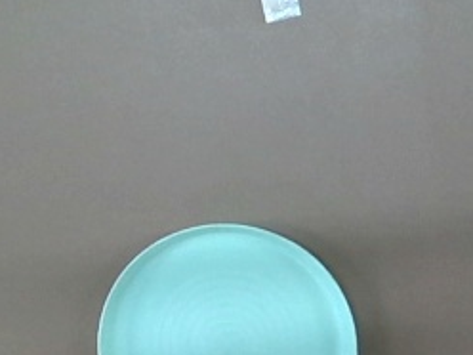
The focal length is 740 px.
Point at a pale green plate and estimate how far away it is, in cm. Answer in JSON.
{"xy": [227, 334], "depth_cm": 53.9}
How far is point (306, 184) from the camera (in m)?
0.517
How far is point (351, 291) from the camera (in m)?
0.533
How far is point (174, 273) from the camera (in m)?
0.531
